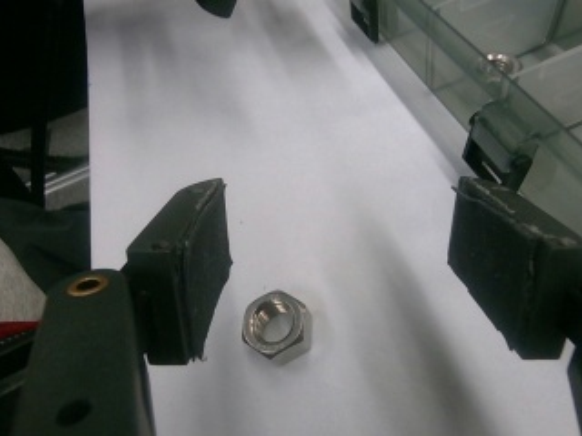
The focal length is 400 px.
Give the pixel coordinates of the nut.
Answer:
(279, 326)

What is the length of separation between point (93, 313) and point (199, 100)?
0.181 metres

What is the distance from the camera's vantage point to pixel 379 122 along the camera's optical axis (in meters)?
0.182

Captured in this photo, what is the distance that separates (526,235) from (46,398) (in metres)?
0.080

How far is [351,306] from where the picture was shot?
5.44 inches

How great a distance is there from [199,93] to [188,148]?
43 mm

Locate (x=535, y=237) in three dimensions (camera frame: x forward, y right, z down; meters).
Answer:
(0.070, 0.045, 0.003)

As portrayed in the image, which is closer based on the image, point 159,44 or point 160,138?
point 160,138

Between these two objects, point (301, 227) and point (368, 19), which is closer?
point (301, 227)

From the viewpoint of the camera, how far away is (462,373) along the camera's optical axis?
0.118m

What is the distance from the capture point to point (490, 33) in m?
0.167

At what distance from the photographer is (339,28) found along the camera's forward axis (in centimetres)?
23.0

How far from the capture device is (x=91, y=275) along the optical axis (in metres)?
0.074

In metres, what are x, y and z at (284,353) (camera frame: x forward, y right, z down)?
(0.124, -0.002, 0.042)

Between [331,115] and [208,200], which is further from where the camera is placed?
[331,115]

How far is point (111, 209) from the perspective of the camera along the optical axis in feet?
0.640

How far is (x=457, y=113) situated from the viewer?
0.541 feet

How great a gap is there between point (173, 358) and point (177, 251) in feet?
0.071
